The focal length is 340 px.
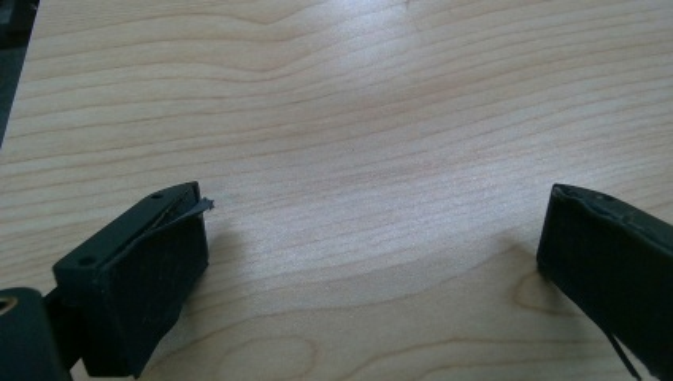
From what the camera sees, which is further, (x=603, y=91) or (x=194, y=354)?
(x=603, y=91)

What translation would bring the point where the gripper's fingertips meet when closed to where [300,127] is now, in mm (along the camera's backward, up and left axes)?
(-3, 27, 22)

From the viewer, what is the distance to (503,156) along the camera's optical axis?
11.0cm

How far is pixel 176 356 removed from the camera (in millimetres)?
87

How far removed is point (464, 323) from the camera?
89mm

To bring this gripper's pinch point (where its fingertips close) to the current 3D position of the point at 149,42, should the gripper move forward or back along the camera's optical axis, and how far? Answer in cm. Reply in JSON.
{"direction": "forward", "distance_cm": 2.1}

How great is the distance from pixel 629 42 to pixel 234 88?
0.150m

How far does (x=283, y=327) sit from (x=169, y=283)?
0.032m

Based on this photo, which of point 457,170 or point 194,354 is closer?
point 194,354

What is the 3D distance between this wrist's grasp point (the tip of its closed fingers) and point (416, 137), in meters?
0.029

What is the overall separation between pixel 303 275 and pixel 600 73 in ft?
0.419

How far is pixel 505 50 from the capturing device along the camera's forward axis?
0.129 meters

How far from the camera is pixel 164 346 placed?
8.8 cm

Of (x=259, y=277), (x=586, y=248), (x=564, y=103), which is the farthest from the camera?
(x=564, y=103)

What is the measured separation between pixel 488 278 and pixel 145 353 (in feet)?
0.273

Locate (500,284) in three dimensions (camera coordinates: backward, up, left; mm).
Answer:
(-93, -26, -45)

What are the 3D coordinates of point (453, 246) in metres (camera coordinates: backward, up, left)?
(-0.097, -0.016, -0.034)

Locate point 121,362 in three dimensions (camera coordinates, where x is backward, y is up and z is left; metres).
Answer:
(-0.061, -0.031, 0.038)

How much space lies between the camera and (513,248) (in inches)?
3.82

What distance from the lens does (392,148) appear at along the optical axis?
0.111 m

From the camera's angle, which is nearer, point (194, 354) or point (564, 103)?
point (194, 354)

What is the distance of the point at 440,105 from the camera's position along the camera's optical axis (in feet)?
0.390

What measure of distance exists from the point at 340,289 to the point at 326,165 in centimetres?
3.8

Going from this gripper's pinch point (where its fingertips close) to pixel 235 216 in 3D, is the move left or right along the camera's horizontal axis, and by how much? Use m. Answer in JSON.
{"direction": "left", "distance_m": 0.040}

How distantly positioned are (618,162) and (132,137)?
15.8cm

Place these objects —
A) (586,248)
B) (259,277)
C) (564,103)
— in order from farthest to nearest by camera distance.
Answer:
(564,103), (259,277), (586,248)

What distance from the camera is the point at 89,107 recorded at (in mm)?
120
